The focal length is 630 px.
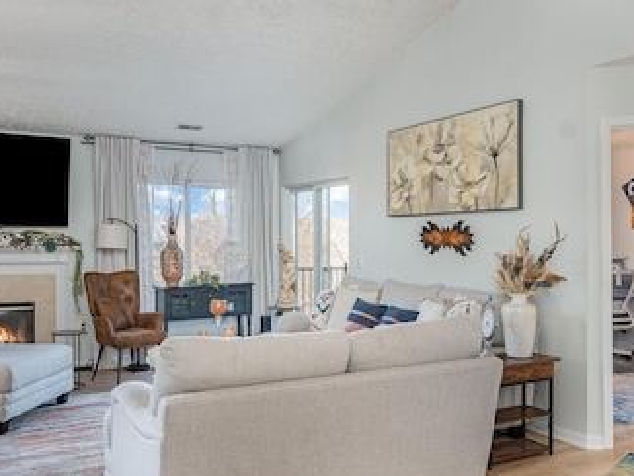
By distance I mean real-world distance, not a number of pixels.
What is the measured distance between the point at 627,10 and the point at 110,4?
11.3 ft

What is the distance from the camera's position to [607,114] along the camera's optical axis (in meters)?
4.03

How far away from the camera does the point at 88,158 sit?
6.72m

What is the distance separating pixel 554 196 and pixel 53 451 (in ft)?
11.9

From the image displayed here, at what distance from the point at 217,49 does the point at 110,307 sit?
9.10 ft

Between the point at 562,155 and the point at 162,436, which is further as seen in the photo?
the point at 562,155

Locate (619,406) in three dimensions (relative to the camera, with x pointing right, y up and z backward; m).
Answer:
(2.37, -1.32, -4.90)

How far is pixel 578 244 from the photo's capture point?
13.4 feet

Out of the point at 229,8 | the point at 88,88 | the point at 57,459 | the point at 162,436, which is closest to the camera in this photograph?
the point at 162,436

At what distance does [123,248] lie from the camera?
22.0ft

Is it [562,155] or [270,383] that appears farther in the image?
[562,155]

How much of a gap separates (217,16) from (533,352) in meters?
3.35

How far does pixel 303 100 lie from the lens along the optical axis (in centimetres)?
644

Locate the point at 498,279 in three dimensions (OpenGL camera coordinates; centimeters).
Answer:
(122, -28, -420)

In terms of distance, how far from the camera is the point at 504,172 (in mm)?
4582

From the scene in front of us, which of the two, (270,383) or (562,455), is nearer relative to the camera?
(270,383)

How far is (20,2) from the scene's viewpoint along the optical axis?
4256mm

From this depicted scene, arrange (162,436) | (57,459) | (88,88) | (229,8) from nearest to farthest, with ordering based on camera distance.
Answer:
(162,436) < (57,459) < (229,8) < (88,88)

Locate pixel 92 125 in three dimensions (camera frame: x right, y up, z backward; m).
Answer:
(-2.29, 1.15, -6.45)

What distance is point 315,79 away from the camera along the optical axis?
601 centimetres

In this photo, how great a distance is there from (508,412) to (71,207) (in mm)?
4849

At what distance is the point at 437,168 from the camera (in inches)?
205

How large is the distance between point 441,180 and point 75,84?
10.9 ft
